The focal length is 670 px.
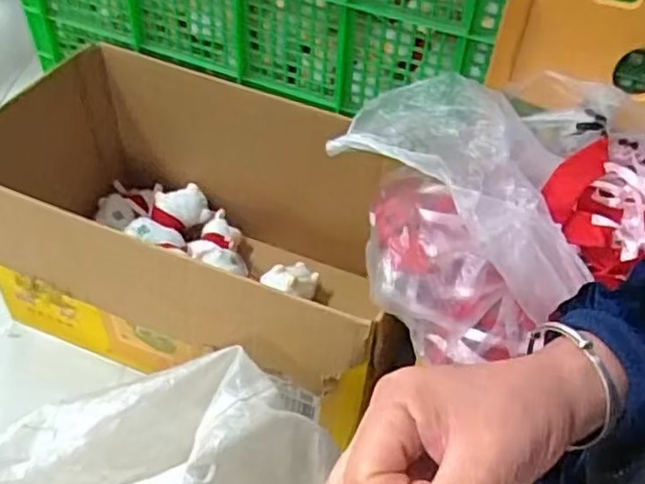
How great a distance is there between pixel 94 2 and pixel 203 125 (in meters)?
0.209

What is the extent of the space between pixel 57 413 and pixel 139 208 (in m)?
0.432

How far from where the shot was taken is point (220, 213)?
1015 mm

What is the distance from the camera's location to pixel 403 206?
0.646 m

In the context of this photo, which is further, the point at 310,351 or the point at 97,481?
the point at 310,351

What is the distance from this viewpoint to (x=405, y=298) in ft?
2.057

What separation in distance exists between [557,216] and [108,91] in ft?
2.105

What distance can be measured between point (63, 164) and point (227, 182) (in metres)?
0.224

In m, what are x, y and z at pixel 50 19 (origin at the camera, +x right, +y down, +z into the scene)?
(-0.372, -0.306, 0.941)

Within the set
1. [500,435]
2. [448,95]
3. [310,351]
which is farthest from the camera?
[310,351]

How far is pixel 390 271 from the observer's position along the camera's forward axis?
2.065ft

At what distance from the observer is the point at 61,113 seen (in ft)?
3.013

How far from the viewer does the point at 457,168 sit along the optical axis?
56.7 centimetres

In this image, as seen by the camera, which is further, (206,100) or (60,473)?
(206,100)

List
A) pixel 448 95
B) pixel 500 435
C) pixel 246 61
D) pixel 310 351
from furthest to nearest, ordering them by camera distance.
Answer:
pixel 246 61 → pixel 310 351 → pixel 448 95 → pixel 500 435

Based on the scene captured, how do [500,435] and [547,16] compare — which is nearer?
[500,435]

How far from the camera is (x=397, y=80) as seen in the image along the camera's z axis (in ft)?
2.647

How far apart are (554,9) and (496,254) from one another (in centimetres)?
25.1

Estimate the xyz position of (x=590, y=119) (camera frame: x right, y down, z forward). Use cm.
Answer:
(25.7, -11.7, 63.5)

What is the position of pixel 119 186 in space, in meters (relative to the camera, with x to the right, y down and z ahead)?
(-0.316, -0.086, 1.062)

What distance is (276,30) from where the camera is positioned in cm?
82.5

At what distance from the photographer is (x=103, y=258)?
2.402 ft

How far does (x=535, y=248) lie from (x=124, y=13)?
0.634m
